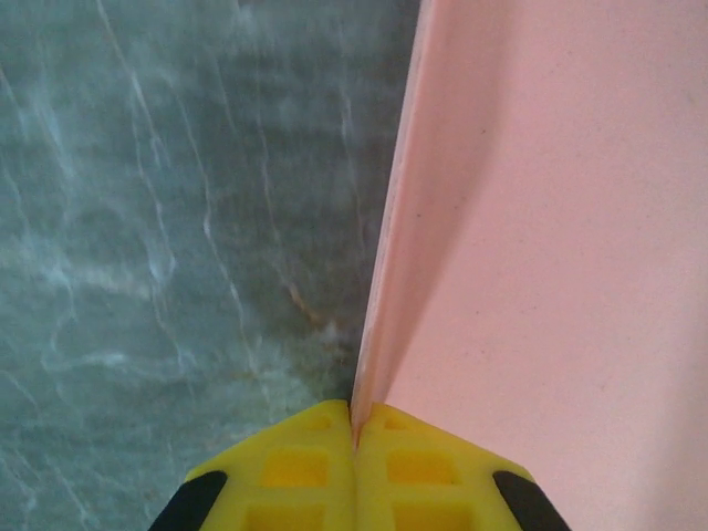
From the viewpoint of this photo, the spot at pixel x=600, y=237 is 95 mm away.
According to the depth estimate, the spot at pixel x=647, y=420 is 114 mm from the camera.
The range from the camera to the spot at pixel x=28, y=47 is 66 mm.
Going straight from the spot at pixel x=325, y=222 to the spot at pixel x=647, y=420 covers 102 mm.
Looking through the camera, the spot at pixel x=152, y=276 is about 80 mm away.
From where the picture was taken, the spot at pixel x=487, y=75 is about 80 mm away.
